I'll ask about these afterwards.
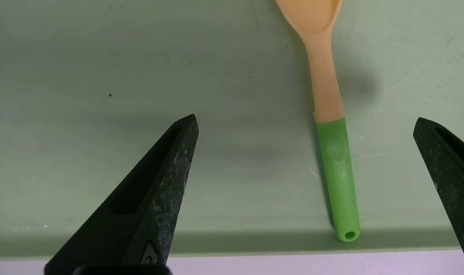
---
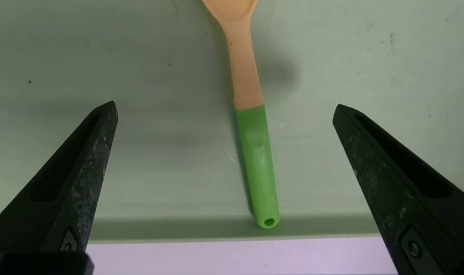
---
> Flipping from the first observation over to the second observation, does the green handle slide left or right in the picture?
left
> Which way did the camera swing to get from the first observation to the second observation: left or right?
right
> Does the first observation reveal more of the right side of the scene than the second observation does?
no
